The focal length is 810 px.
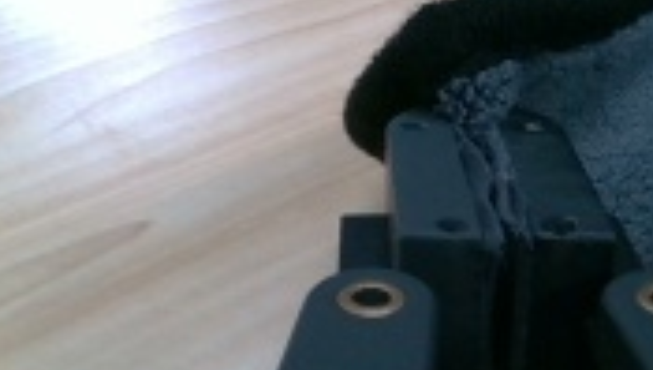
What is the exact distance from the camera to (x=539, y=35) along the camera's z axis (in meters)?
0.127

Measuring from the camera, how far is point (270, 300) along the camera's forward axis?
0.737 ft

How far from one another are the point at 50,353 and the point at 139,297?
2.6cm

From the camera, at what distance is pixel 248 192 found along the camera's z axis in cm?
24.8

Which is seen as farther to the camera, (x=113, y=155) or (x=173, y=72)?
(x=173, y=72)

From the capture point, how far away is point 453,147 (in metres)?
0.105

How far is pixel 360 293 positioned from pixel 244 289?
0.504 ft

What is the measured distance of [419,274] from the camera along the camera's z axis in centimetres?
8.2

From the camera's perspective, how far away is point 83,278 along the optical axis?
22.6 centimetres

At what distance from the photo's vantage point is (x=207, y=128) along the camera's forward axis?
0.862ft

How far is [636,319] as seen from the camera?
0.228 feet

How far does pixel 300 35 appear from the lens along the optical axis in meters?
0.295

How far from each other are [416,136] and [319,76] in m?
0.178

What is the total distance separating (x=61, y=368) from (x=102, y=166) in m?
0.066

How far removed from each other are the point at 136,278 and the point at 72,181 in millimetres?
41

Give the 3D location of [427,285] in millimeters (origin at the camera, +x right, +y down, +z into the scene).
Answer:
(10, 10, 82)

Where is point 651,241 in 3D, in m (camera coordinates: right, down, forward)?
(0.055, 0.009, 0.133)

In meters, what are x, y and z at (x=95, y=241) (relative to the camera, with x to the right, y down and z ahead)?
(-0.065, 0.016, 0.234)
